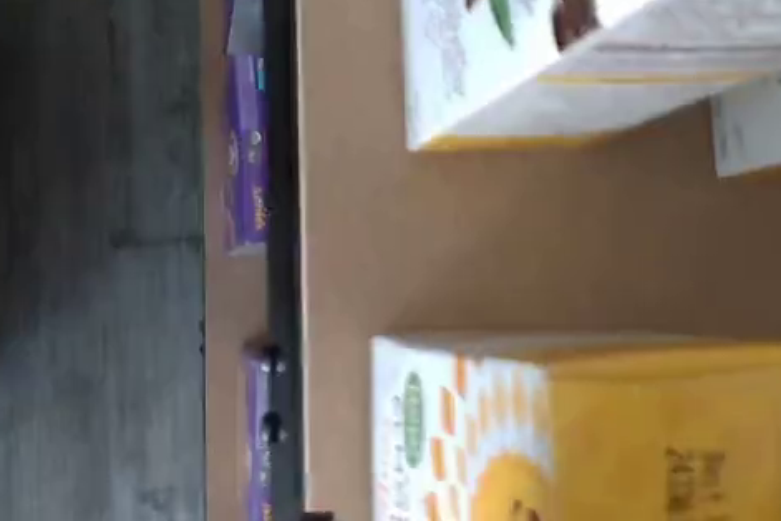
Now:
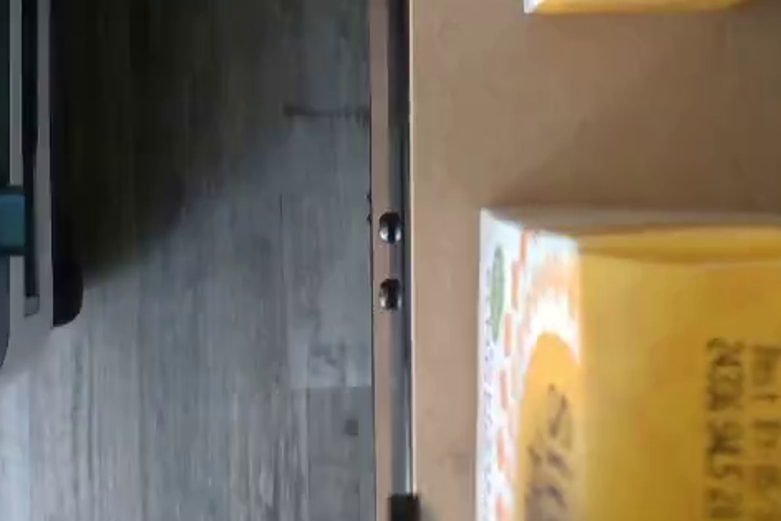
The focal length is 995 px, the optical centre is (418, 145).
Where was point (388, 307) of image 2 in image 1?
[271, 441]
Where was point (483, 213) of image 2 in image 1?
[377, 341]
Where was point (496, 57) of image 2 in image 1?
[384, 192]
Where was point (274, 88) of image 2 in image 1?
[99, 218]
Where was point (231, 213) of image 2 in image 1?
[50, 351]
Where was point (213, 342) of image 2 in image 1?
[27, 494]
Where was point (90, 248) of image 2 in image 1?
out of view
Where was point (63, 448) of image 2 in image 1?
out of view
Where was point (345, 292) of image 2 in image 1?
[175, 430]
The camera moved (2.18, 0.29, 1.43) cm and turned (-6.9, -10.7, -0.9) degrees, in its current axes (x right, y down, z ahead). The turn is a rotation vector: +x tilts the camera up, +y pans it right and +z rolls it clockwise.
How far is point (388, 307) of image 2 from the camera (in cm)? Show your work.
In image 1: (271, 441)
Lens distortion: small
With the camera's turn undone = (271, 441) rotated by (6.9, 10.7, 0.9) degrees = (456, 311)
Parallax in x = 456 − 388 = 68 px
Pixels from centre = 456 − 418 = 38 px
Depth = (focal length × move right − pixels from centre × move ahead) / parallax = (995 × 2.18 − 38 × 1.43) / 68 = (2169.1 − 54.34) / 68 = 2114.76 / 68 = 31.1 cm
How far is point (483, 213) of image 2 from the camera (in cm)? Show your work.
In image 1: (377, 341)
Lens distortion: small
With the camera's turn undone = (377, 341) rotated by (6.9, 10.7, 0.9) degrees = (561, 221)
Parallax in x = 561 − 483 = 78 px
Pixels from centre = 561 − 418 = 143 px
Depth = (focal length × move right − pixels from centre × move ahead) / parallax = (995 × 2.18 − 143 × 1.43) / 78 = (2169.1 − 204.49) / 78 = 1964.61 / 78 = 25.2 cm
